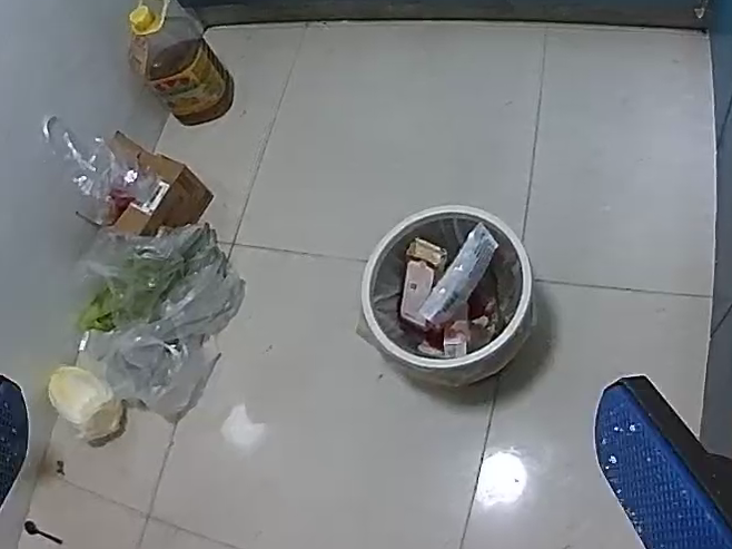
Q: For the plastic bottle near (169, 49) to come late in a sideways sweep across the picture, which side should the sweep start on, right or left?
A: right
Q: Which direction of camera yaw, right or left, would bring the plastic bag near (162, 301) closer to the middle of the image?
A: left
